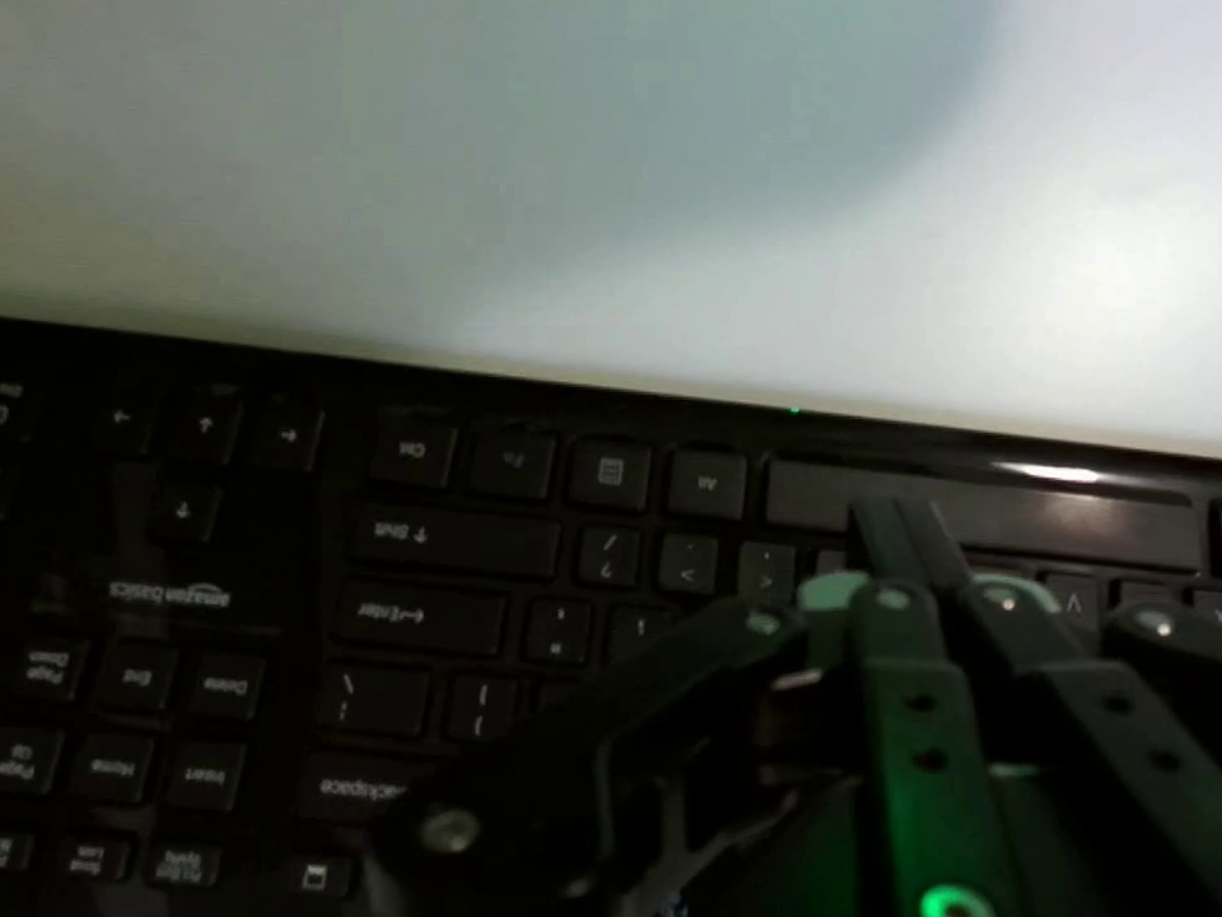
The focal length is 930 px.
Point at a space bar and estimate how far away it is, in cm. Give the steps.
Location: (1022, 520)
Edge pixels: (981, 547), (988, 484)
Span in the image = sqrt((988 - 981)^2 + (547 - 484)^2) = 63 px
Actual span ≈ 1.6 cm
Distance = focal length * actual span / span in the image = 930 * 1.6 / 63 = 23.6 cm
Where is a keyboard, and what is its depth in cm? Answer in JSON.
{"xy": [270, 564], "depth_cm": 21.5}
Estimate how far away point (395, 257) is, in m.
0.25
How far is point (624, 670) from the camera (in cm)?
11.1
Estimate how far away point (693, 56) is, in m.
0.27
